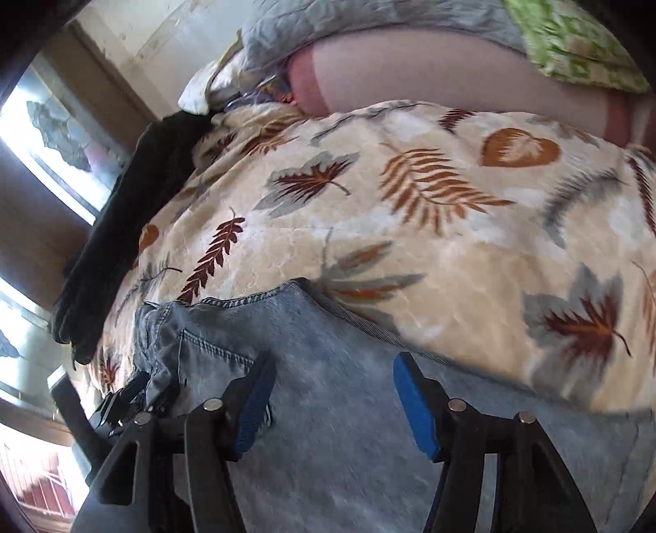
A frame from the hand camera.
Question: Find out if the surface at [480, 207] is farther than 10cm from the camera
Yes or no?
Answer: Yes

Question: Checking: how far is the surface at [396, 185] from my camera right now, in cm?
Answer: 28.5

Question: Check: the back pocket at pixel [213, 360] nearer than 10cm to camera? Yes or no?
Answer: No

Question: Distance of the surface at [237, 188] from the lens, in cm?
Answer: 41.1

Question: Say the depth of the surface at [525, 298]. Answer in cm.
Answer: 17.1

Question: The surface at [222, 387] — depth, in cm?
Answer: 21.5

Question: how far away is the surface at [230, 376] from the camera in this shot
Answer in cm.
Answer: 22.0

